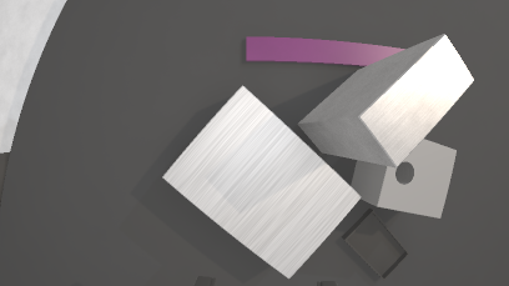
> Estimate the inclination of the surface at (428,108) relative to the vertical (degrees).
90
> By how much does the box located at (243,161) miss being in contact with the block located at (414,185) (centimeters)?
0.8
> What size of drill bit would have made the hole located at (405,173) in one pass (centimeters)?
2.2
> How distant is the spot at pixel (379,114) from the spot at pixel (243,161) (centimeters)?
13.1
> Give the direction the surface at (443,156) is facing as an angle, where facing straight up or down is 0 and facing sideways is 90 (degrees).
0
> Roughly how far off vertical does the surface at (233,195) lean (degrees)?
90
